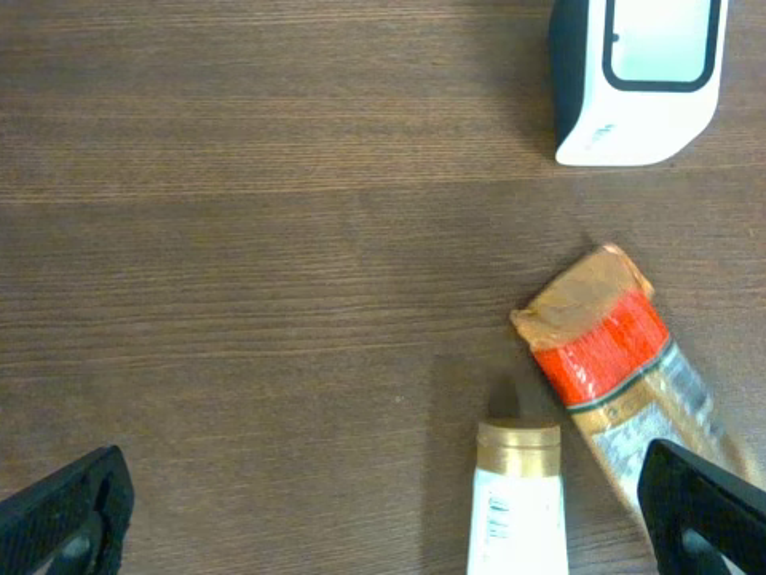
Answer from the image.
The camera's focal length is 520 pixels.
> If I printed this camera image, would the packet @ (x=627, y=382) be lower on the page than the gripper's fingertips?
no
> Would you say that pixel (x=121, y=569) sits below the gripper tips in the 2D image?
yes
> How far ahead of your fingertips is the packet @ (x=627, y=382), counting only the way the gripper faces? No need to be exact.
~19 cm
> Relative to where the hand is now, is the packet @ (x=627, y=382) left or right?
right
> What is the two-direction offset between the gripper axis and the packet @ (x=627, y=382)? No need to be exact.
right 15 cm; down 12 cm
